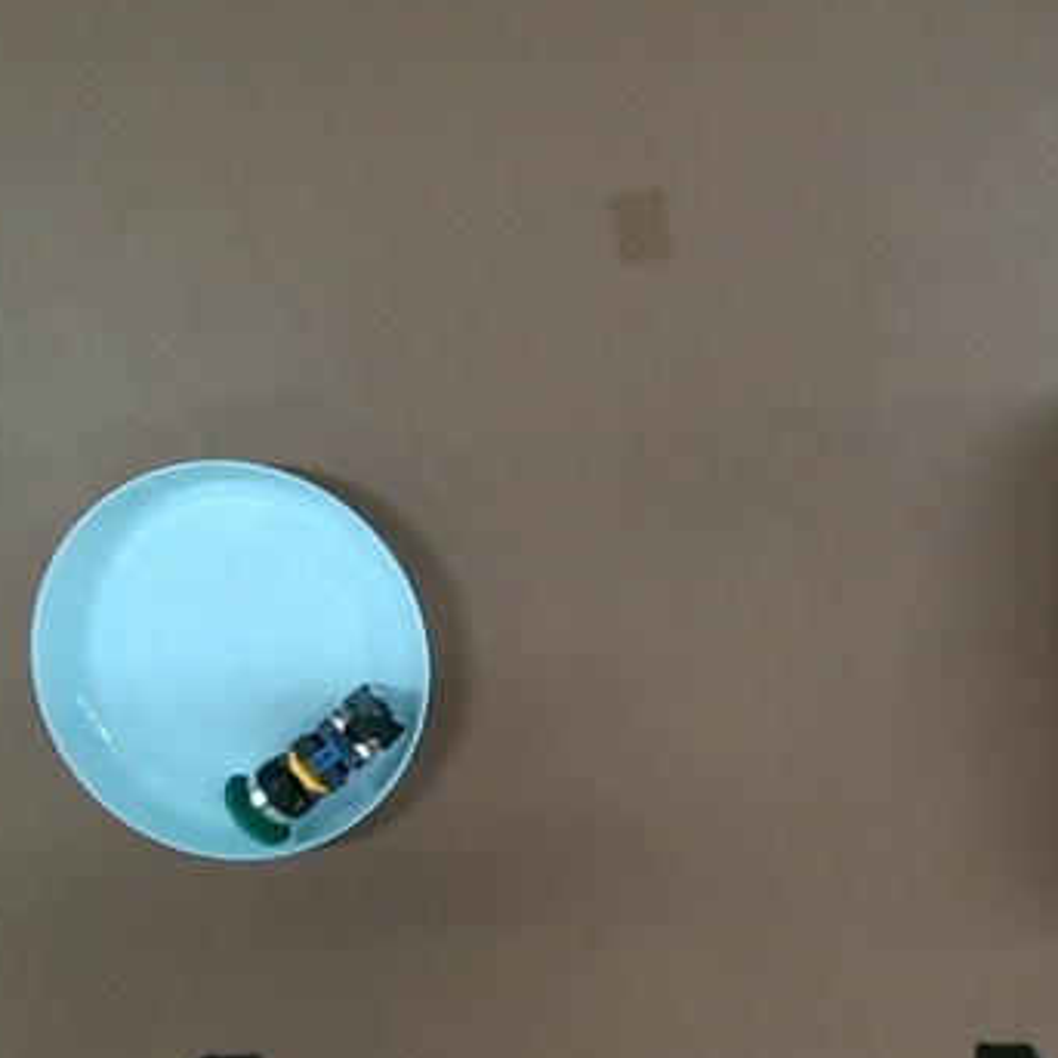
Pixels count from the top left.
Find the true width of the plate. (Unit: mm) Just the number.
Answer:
185
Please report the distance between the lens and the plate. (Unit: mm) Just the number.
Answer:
557
